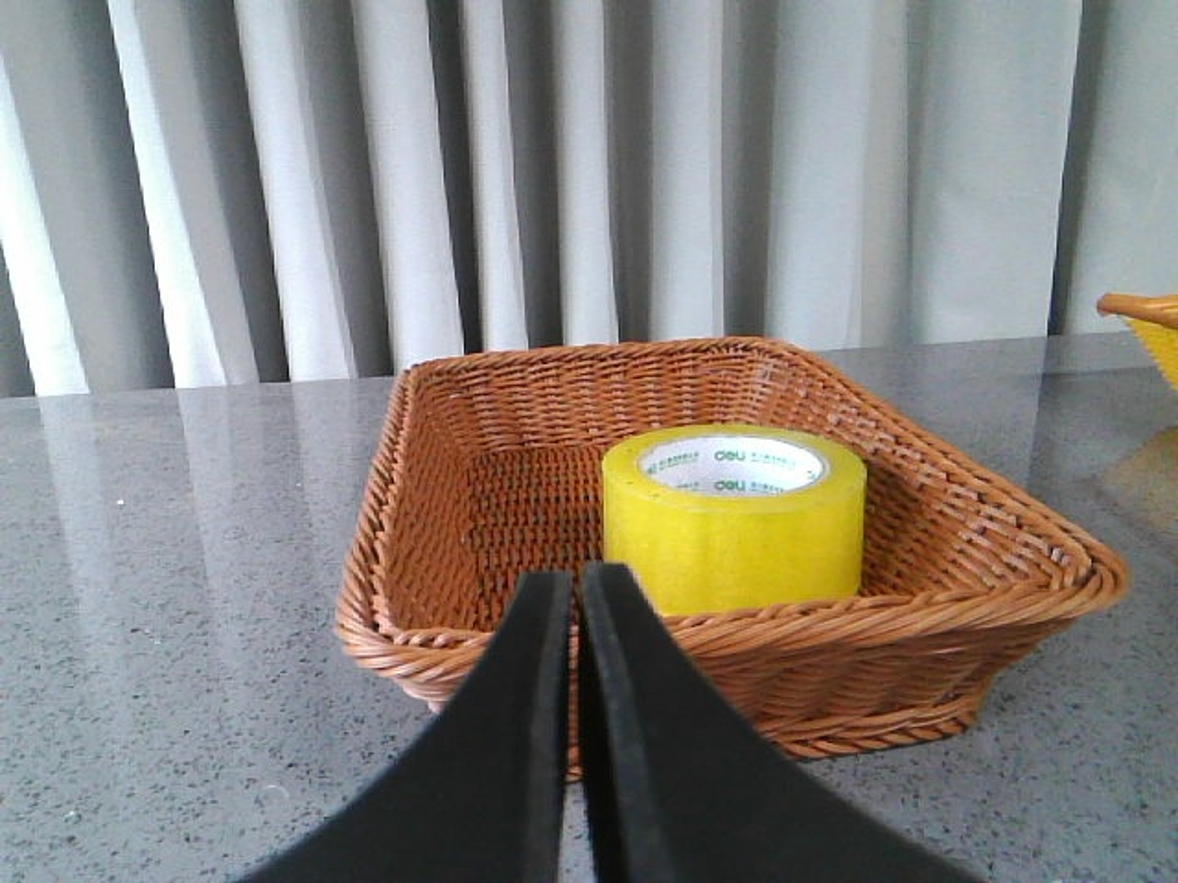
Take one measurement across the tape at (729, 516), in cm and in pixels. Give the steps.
Physical size ≈ 10.3 cm
Opposite edges: (603, 521), (861, 516)
Size in pixels = √((861 − 603)² + (521 − 516)²) = 258 px
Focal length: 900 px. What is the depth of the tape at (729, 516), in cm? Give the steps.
Depth = focal length × physical size ÷ size in pixels = 900 × 10.3 ÷ 258 = 35.9 cm
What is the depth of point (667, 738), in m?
0.074
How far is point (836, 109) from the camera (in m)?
0.717
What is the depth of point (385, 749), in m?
0.307
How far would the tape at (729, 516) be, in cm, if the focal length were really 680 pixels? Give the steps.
Depth = focal length × physical size ÷ size in pixels = 680 × 10.3 ÷ 258 = 27.1 cm
